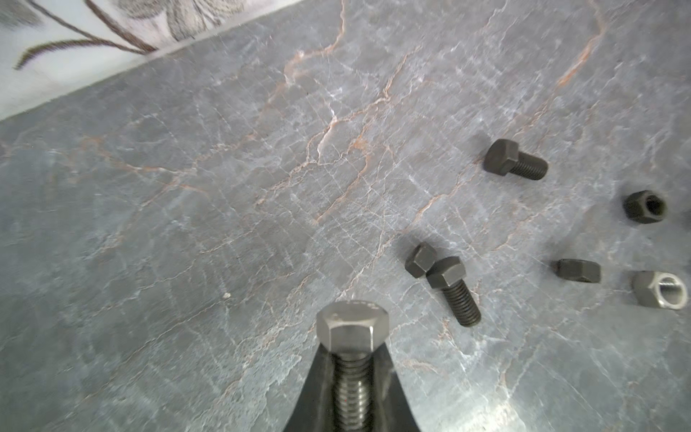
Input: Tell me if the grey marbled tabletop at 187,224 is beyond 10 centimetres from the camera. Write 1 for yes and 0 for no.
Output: 1
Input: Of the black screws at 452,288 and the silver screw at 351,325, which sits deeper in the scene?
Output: The black screws.
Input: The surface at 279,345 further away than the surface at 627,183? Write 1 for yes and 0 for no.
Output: 0
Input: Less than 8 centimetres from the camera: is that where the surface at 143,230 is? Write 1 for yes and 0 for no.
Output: 0
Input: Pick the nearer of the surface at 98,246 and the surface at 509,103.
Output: The surface at 98,246.
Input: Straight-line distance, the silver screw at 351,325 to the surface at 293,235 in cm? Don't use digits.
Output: Eleven centimetres.
